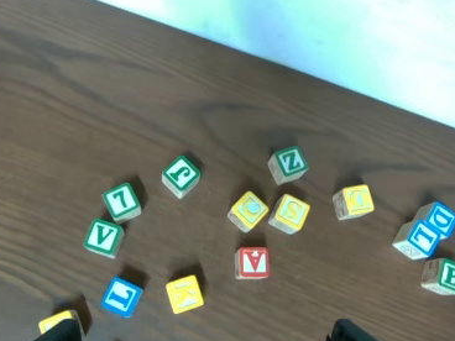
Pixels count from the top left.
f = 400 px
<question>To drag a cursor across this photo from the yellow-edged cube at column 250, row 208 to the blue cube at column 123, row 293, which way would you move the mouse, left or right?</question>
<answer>left</answer>
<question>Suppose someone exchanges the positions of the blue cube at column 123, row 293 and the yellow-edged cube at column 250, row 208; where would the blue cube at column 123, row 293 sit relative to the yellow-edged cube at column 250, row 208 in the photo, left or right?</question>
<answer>right</answer>
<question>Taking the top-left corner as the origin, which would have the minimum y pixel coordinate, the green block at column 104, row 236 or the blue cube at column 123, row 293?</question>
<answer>the green block</answer>
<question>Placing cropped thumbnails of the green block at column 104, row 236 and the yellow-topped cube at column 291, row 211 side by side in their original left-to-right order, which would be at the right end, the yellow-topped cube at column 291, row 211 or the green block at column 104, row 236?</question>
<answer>the yellow-topped cube</answer>
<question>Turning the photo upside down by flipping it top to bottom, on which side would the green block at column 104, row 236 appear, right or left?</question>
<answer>left</answer>
